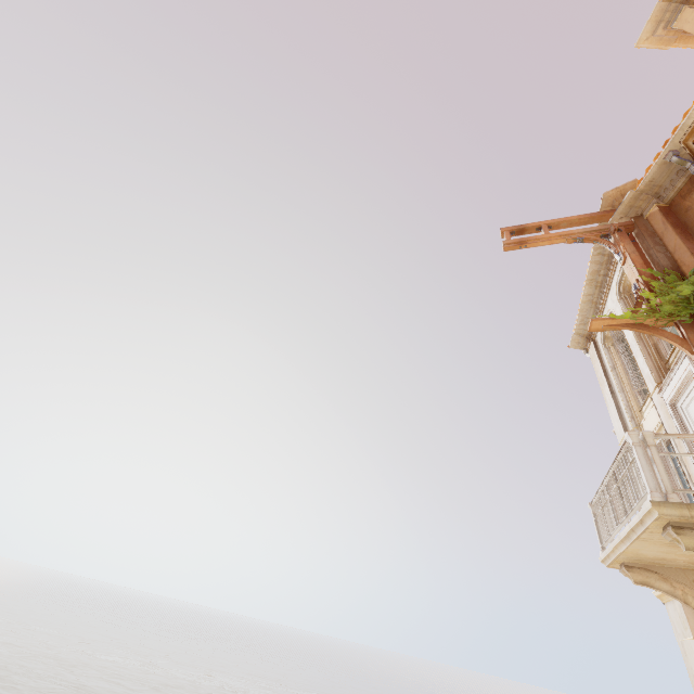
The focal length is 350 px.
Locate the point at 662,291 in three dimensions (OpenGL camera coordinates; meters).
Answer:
(6.65, 1.18, -7.33)

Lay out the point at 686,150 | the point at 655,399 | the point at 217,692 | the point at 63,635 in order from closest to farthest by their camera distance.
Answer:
the point at 686,150 < the point at 655,399 < the point at 217,692 < the point at 63,635

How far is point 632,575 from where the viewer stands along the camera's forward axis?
21.6 ft

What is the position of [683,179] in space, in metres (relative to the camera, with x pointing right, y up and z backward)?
(7.72, 3.84, -7.96)

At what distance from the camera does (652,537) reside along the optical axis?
550 centimetres

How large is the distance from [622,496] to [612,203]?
7.89m

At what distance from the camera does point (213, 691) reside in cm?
5975

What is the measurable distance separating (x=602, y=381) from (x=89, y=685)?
71.3m

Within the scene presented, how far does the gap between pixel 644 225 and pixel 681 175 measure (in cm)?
119

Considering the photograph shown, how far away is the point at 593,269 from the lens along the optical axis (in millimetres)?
11234

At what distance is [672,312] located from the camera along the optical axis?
22.1ft

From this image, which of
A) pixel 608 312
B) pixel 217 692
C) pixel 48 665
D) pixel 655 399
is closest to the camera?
pixel 655 399

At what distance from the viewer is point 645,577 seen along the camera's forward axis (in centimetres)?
650

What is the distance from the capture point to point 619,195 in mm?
9445

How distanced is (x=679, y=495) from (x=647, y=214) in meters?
6.99

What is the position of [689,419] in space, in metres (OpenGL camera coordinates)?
(7.43, -1.57, -7.53)

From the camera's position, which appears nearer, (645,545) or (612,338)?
(645,545)

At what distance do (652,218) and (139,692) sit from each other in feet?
248

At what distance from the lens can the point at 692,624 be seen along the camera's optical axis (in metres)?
7.48

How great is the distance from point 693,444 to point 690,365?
1.71 meters

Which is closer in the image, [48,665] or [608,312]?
[608,312]

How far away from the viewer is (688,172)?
7.86 m

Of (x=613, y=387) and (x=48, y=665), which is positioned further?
(x=48, y=665)
